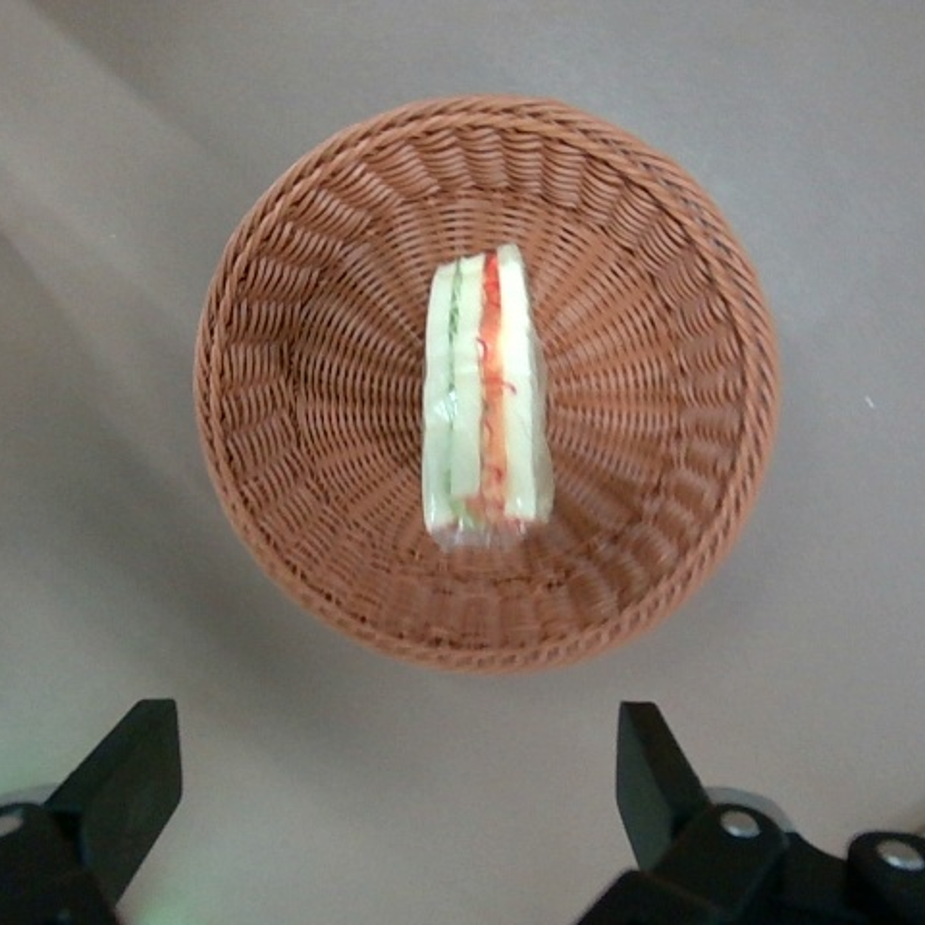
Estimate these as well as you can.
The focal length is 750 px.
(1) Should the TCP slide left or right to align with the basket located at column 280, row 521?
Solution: left
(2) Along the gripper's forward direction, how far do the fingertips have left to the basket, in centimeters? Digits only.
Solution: 25.6
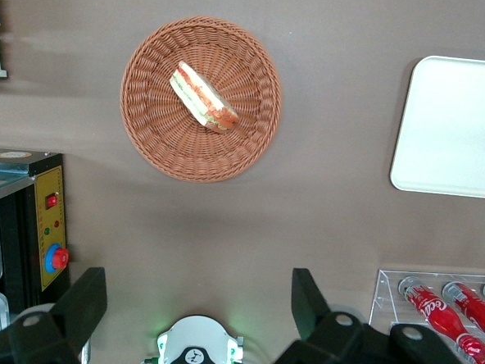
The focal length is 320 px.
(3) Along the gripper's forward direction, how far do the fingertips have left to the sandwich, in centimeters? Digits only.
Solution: 37.8
